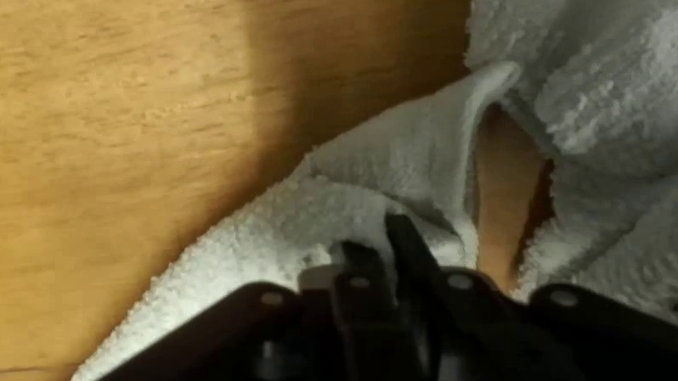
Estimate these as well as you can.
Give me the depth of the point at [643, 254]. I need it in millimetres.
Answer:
149
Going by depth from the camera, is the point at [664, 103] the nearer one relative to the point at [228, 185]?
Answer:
yes
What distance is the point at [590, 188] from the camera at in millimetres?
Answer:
163
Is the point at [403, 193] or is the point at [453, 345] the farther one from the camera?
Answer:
point at [403, 193]
